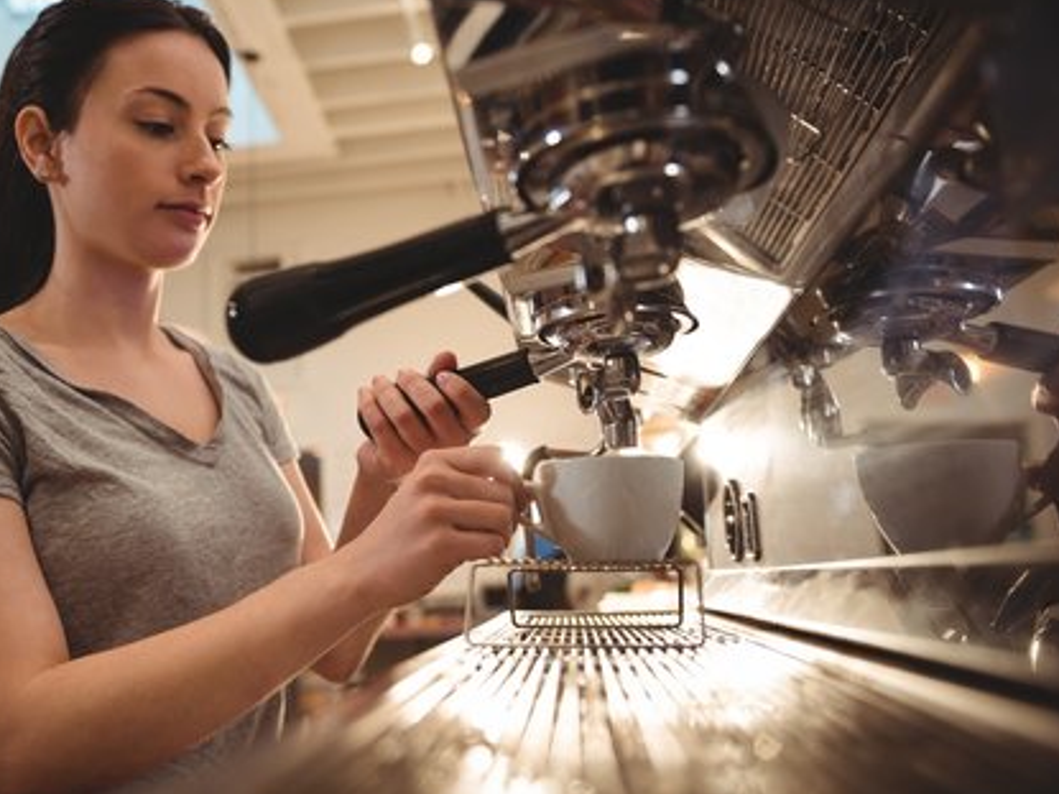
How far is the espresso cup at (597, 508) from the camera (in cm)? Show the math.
Edges: (532, 495), (683, 495)
True size: about 10.7 cm
Apparent size = 683 - 532 = 151 px
Focal length: about 960 px
Distance = focal length * true size / apparent size = 960 * 10.7 / 151 = 68.0 cm
